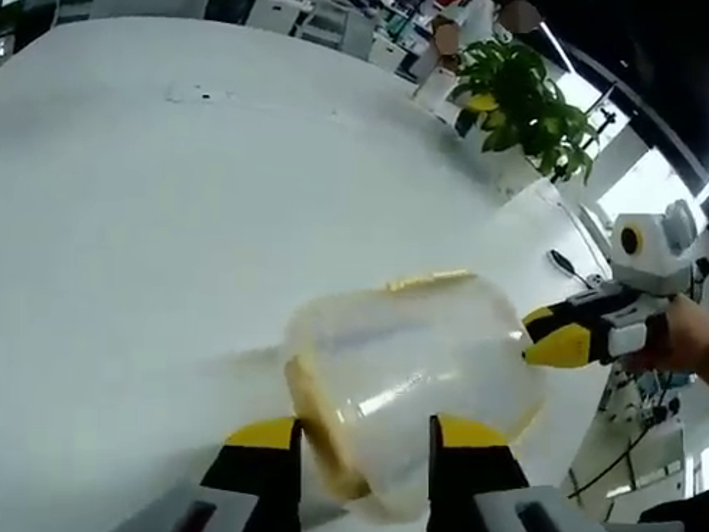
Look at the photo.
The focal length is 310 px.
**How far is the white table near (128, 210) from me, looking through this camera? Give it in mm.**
Estimated at 184mm.

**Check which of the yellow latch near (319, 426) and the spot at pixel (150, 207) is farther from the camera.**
The spot at pixel (150, 207) is farther.

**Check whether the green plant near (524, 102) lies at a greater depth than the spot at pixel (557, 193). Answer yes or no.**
no

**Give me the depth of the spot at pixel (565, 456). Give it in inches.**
Maybe 9.8in.

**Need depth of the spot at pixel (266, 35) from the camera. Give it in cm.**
Close to 64.8cm.

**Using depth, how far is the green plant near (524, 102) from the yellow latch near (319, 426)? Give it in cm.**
Looks like 64.8cm.

